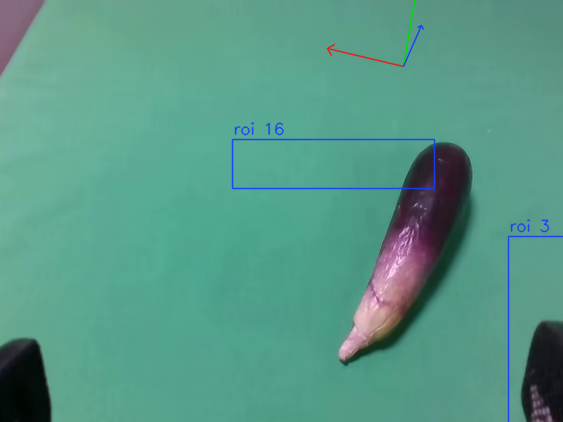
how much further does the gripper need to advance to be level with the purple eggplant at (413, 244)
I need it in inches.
Around 8.7 inches forward.

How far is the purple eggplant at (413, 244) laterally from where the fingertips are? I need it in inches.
It's 3.6 inches to the right.

